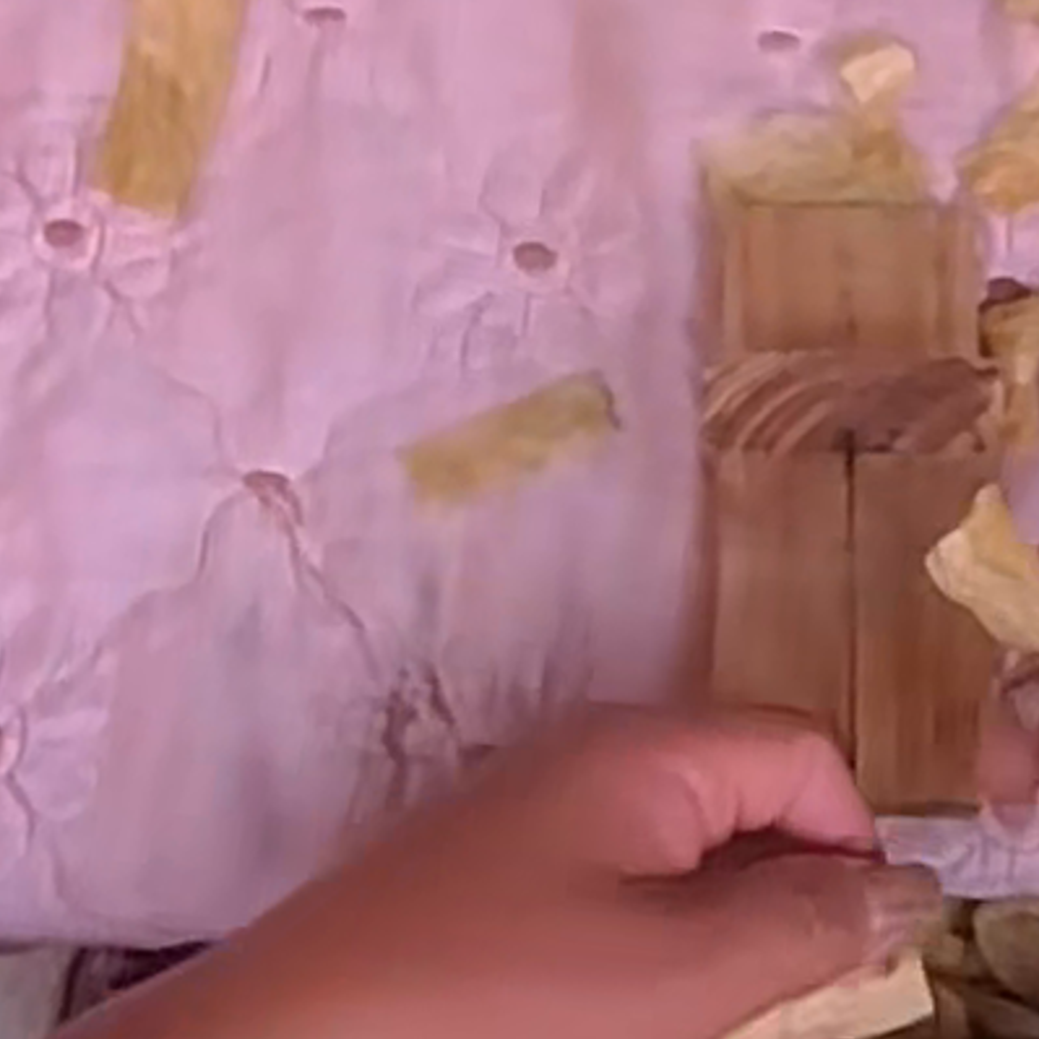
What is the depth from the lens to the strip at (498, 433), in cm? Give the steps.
Edges: (408, 489), (615, 400)
Actual size across the view ≈ 6.1 cm
Size in pixels = √((615 − 408)² + (489 − 400)²) = 225 px
Focal length ≈ 1880 px
Depth = focal length × actual size / size in pixels = 1880 × 6.1 / 225 = 51.0 cm
